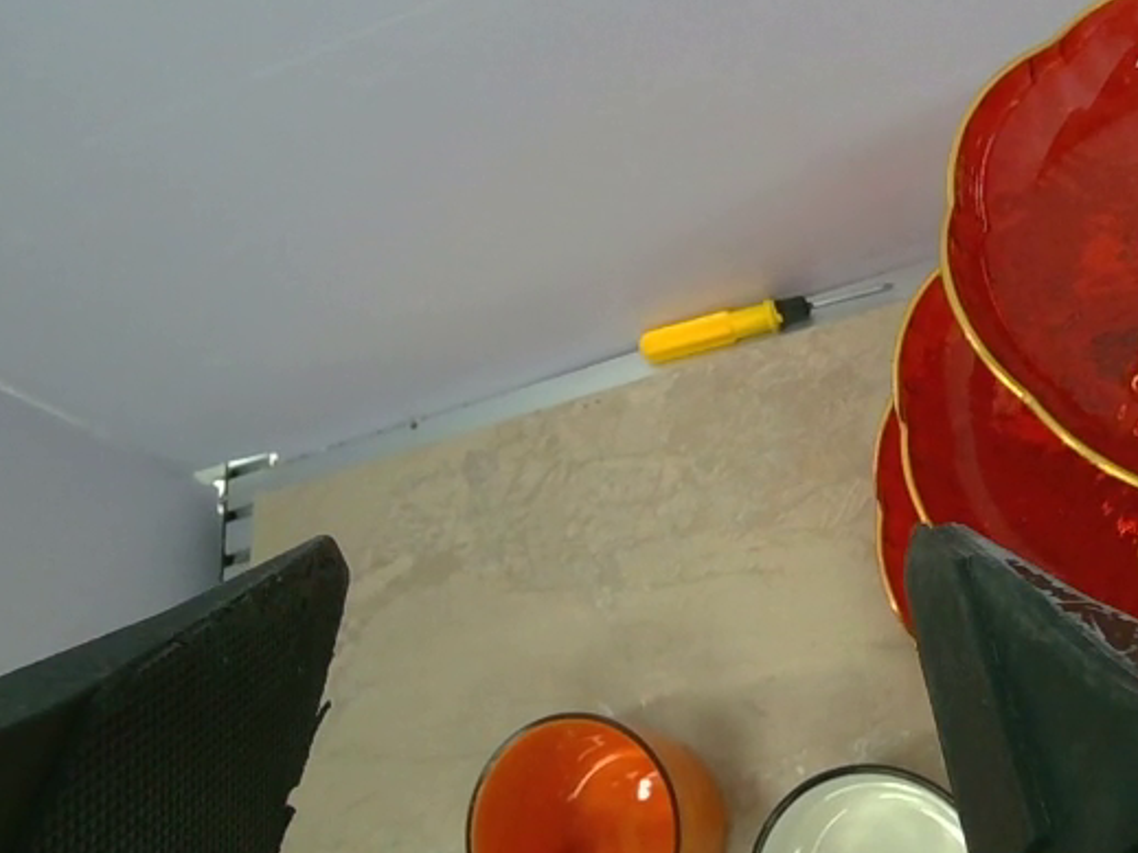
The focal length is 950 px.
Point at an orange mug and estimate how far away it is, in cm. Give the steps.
Position in the image: (595, 805)
Endpoints: (470, 808), (724, 808)
Size in the image = 724 - 470 = 254 px
Actual size ~ 10.7 cm
Depth = focal length * actual size / size in the image = 950 * 10.7 / 254 = 40.0 cm
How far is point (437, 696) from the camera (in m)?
0.489
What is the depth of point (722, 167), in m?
0.447
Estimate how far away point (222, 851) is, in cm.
10.5
